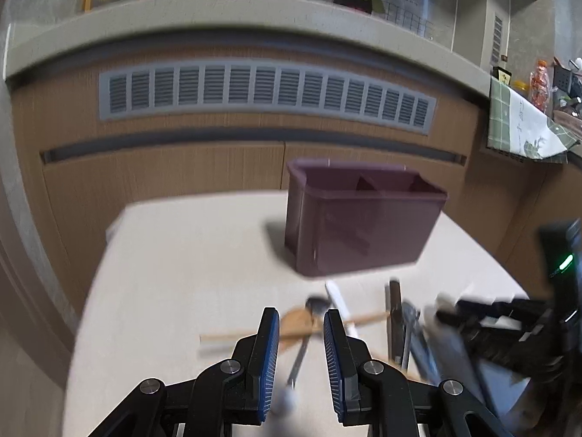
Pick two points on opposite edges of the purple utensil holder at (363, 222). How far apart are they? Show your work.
Physical span ≈ 13.6 cm
Opposite edges: (364, 272), (368, 163)
Span in the image = √((368 − 364)² + (272 − 163)²) = 109 px
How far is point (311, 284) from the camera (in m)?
0.289
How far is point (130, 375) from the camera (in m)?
0.168
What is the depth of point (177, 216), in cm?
36.2
